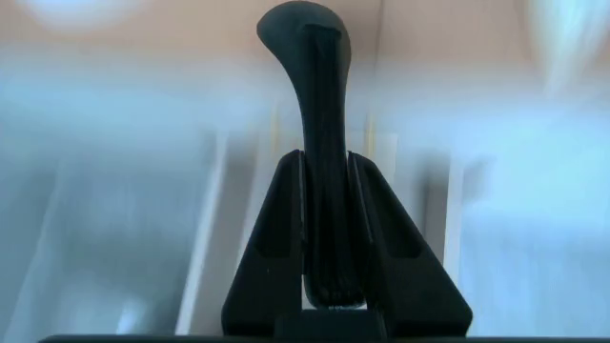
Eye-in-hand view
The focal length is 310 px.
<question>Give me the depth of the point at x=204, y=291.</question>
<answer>Roughly 0.452 metres from the viewpoint.</answer>
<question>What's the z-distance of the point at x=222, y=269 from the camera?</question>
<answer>Approximately 0.488 metres.</answer>
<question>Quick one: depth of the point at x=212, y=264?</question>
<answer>The depth is 0.467 metres.</answer>
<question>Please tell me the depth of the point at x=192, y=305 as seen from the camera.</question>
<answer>Depth: 0.429 metres.</answer>
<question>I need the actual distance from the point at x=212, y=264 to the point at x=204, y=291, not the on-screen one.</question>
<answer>They're about 0.039 metres apart.</answer>
